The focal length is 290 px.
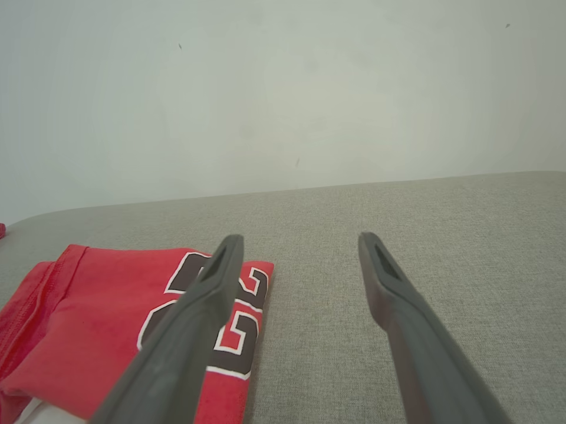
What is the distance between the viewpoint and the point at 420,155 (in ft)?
1.82

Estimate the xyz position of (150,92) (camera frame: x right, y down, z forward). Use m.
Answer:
(-0.267, -0.242, 0.622)

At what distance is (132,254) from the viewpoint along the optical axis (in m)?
0.27

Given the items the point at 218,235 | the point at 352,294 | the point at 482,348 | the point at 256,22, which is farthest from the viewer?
the point at 256,22

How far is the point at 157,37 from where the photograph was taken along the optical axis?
0.57 metres

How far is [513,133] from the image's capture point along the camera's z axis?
501 mm

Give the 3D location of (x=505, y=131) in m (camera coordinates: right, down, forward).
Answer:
(0.419, -0.155, 0.503)

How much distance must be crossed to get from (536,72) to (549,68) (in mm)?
21

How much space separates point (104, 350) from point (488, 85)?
0.65 m

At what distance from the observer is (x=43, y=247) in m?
0.42

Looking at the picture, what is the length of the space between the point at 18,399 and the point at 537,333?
1.117ft

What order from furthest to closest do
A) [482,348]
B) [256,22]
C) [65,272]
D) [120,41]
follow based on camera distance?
[120,41]
[256,22]
[65,272]
[482,348]

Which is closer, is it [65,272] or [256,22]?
[65,272]

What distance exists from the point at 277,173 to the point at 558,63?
544 mm

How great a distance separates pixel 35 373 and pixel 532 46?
28.75 inches

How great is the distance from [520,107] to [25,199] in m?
1.18

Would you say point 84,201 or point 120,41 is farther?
point 84,201

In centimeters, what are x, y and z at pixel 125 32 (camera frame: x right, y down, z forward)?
(-29.6, -34.1, 58.4)

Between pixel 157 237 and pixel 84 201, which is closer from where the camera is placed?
pixel 157 237

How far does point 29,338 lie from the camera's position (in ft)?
0.70

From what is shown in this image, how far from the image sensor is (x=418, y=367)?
58 mm

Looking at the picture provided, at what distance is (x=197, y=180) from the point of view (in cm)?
68.2

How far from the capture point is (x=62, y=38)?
2.016ft
